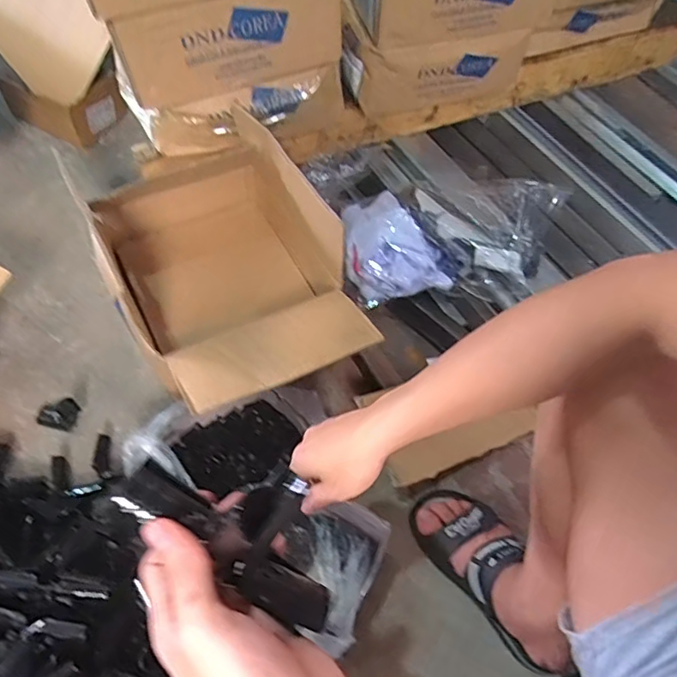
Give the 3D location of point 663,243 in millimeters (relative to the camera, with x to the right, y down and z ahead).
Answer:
(606, -177, 1024)

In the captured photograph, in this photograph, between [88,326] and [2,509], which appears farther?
[88,326]

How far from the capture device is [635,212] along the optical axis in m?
1.04

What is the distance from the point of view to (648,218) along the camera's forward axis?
1.04 meters

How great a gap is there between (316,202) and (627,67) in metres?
0.90

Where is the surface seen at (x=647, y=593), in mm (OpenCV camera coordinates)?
(277, 228, 492)

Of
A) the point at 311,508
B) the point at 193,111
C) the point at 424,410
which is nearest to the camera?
the point at 424,410

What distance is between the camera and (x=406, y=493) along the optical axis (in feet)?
2.59

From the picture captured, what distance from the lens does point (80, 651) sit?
556 millimetres

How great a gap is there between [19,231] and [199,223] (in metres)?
0.34

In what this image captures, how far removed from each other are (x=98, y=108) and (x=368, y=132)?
1.723 feet

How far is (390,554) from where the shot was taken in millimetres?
751

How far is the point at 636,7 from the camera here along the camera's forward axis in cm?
105.0

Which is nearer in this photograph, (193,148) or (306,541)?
(306,541)

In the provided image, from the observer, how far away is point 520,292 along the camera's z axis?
0.87m

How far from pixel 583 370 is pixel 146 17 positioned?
2.117ft

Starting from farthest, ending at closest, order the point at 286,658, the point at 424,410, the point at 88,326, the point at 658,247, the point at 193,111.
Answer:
1. the point at 658,247
2. the point at 88,326
3. the point at 193,111
4. the point at 424,410
5. the point at 286,658

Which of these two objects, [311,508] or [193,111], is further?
[193,111]

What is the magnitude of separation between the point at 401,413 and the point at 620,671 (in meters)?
0.30

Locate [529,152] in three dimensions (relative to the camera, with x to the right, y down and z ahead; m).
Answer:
(0.382, -0.373, 1.099)

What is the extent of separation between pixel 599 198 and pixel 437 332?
451 mm

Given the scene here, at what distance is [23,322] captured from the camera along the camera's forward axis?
0.90 m

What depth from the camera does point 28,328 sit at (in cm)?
89.3
